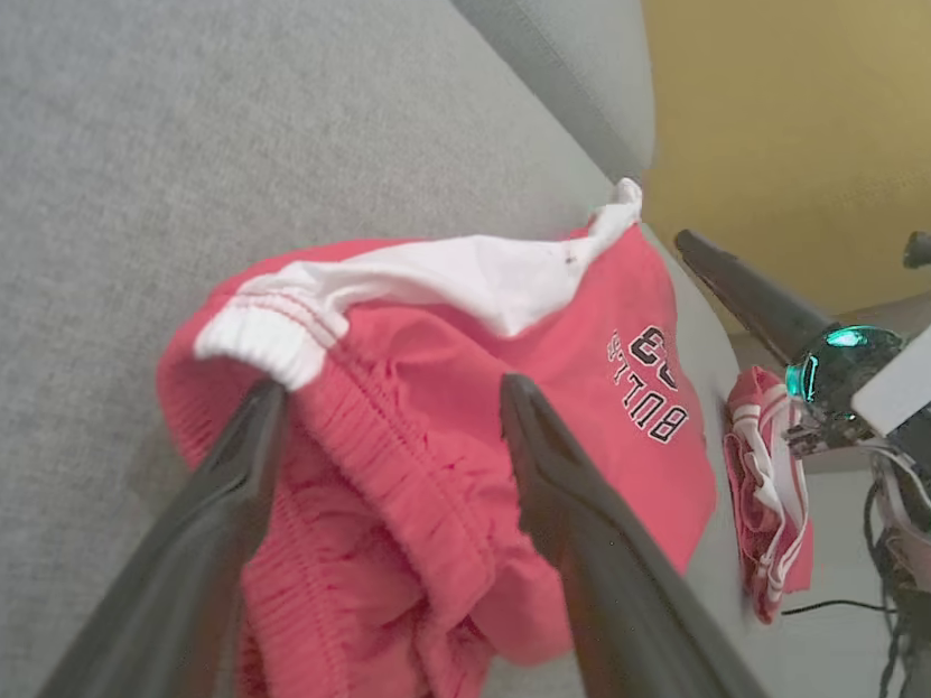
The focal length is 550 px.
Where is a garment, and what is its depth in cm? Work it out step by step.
Position in the image: (766, 471)
Edges: (755, 366), (780, 603)
Size in the image = sqrt((780 - 755)^2 + (603 - 366)^2) = 238 px
Physical size ≈ 18.3 cm
Depth = focal length * physical size / size in the image = 550 * 18.3 / 238 = 42.3 cm
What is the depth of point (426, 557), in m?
0.11
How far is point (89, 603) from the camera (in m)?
0.11
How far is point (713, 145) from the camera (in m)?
0.70
